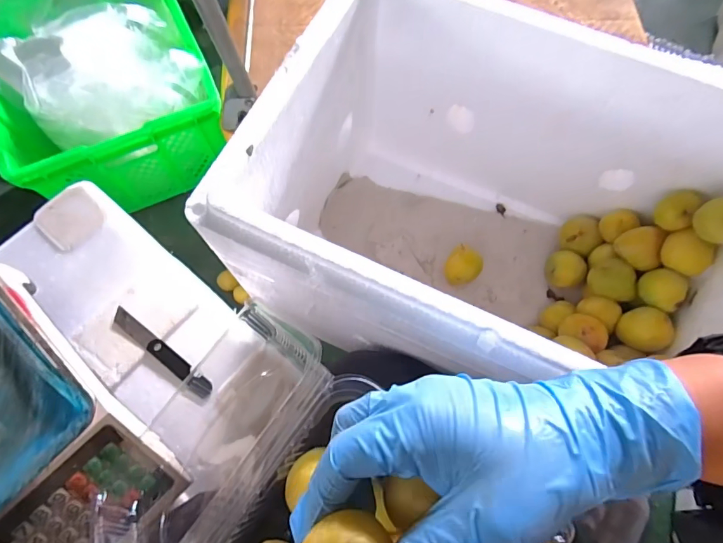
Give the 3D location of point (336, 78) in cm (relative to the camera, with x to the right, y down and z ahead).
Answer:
(-2.4, -18.3, 40.9)

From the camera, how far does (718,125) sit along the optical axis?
0.375m

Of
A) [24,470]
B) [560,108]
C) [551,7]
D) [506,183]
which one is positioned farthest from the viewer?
[551,7]

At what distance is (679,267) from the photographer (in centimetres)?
43.5

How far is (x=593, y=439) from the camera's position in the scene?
0.170 m

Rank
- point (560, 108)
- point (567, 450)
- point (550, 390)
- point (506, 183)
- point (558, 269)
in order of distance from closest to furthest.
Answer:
point (567, 450), point (550, 390), point (560, 108), point (558, 269), point (506, 183)

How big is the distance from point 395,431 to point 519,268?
0.419 m

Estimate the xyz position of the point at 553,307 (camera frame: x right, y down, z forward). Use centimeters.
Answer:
(22.2, 4.2, 49.9)

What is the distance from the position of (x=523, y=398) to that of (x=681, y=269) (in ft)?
1.177

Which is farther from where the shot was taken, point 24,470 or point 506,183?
point 506,183

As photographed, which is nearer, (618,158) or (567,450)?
(567,450)

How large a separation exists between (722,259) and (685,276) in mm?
33

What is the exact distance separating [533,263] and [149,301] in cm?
48.3

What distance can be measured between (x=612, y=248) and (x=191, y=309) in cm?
49.7

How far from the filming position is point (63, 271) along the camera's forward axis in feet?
1.810

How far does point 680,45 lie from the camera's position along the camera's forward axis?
1108mm

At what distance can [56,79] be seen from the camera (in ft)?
2.556

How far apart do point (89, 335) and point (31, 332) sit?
0.128m

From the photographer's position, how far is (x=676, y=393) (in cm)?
17.7

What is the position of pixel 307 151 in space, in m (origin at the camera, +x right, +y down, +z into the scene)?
(-0.052, -0.116, 0.419)

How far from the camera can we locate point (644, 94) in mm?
370

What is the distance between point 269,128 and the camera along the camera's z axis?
0.322 metres

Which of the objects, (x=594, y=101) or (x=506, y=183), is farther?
(x=506, y=183)
